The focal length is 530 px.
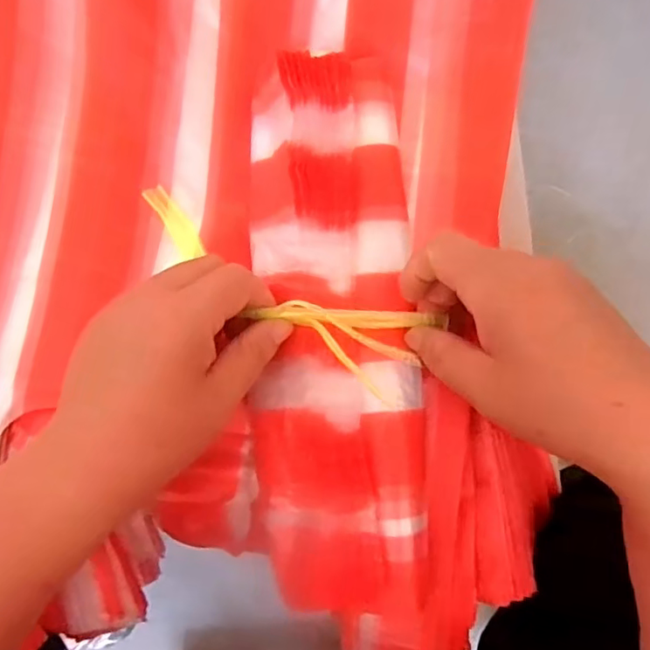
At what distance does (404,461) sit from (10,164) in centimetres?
29.6

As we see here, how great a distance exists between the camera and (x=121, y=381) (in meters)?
0.227

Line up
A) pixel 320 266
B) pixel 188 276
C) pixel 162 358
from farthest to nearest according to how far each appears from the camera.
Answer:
1. pixel 320 266
2. pixel 188 276
3. pixel 162 358

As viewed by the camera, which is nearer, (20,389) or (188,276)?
(188,276)

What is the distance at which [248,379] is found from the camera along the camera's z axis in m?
0.272

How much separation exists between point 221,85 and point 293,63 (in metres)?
0.069

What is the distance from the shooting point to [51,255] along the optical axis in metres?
0.322

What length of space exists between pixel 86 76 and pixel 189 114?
0.067 metres

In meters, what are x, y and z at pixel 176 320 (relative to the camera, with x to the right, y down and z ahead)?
(-0.066, -0.002, 0.236)

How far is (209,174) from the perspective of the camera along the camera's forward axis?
1.108 feet

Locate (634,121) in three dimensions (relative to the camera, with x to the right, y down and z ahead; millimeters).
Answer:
(555, -364, 950)

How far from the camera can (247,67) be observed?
33.6 centimetres

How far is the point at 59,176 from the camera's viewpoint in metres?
0.329

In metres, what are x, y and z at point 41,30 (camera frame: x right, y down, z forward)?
(-0.177, -0.184, 0.331)

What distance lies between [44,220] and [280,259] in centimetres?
15.3

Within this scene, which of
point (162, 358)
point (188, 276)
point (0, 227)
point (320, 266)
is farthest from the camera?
point (0, 227)

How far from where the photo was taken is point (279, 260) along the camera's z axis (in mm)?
294

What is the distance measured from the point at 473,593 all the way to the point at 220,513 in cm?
15.4

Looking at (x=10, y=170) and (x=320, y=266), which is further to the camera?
(x=10, y=170)

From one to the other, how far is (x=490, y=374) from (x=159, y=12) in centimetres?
29.5

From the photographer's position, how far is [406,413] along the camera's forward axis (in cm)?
29.2

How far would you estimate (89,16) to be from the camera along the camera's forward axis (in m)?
0.327
